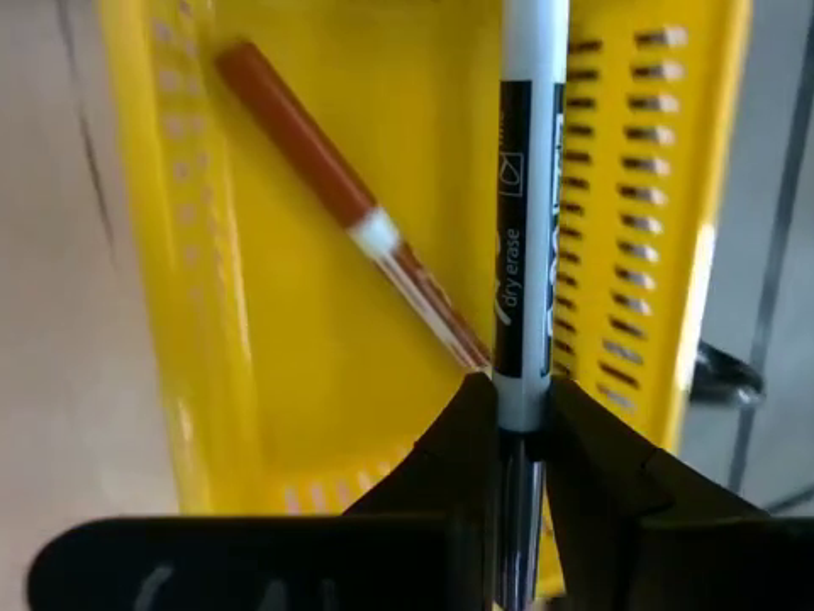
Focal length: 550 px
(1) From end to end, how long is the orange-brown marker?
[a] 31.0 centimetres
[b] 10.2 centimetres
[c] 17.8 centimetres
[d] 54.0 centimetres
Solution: b
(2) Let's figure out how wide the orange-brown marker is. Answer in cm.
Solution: 1.1 centimetres
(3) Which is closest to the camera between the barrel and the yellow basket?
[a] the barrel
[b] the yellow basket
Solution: a
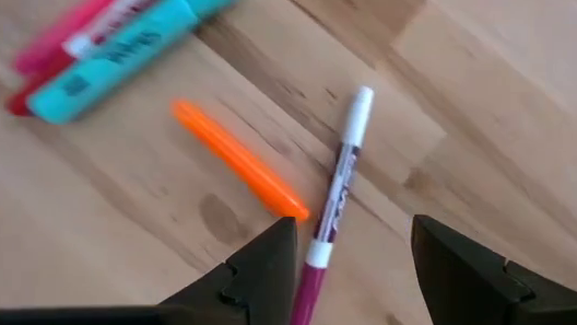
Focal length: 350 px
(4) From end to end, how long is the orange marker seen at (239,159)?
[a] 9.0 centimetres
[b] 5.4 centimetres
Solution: a
